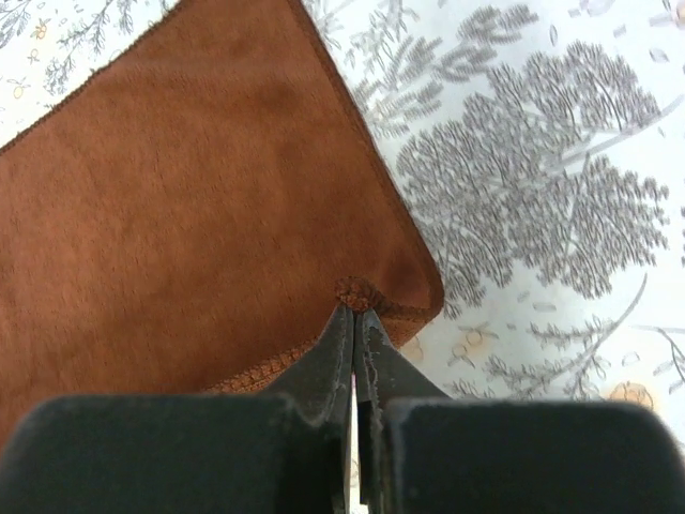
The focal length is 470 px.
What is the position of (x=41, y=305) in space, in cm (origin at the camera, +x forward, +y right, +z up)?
(29.5, -18.9, -3.1)

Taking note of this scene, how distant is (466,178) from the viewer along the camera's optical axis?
0.209 metres

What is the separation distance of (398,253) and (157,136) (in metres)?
0.155

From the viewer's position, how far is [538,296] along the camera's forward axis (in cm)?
19.8

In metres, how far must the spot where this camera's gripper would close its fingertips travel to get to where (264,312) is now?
0.103

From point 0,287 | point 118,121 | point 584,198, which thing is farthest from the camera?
point 0,287

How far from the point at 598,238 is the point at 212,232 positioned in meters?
0.187

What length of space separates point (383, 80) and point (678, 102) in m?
0.124

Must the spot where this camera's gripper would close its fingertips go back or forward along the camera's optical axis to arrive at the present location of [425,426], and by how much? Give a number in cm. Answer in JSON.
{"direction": "back", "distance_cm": 11.6}

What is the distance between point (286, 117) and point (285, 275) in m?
0.081

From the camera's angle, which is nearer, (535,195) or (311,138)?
(535,195)

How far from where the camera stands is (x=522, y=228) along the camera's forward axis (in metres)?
0.201

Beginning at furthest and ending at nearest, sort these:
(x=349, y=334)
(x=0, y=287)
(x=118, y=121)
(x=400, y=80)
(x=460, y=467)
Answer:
(x=0, y=287)
(x=118, y=121)
(x=400, y=80)
(x=349, y=334)
(x=460, y=467)

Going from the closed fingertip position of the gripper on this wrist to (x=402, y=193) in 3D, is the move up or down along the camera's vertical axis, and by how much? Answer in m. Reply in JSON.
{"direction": "up", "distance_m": 0.049}

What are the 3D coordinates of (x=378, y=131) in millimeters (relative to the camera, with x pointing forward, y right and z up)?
(224, 17, 60)

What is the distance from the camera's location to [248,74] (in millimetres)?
247

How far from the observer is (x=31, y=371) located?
0.297m

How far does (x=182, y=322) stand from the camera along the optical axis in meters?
0.257

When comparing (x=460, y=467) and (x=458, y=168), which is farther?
(x=458, y=168)

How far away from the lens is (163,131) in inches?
10.45

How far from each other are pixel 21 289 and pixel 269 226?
0.597 ft

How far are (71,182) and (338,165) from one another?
176 mm

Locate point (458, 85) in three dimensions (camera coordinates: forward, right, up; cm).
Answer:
(21.1, 5.3, 7.8)

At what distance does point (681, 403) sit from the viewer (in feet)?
0.588

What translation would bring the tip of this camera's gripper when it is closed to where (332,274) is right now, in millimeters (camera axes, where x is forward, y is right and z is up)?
(81, -9, 10)

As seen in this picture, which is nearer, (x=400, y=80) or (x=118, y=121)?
(x=400, y=80)

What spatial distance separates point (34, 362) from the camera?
11.66 inches
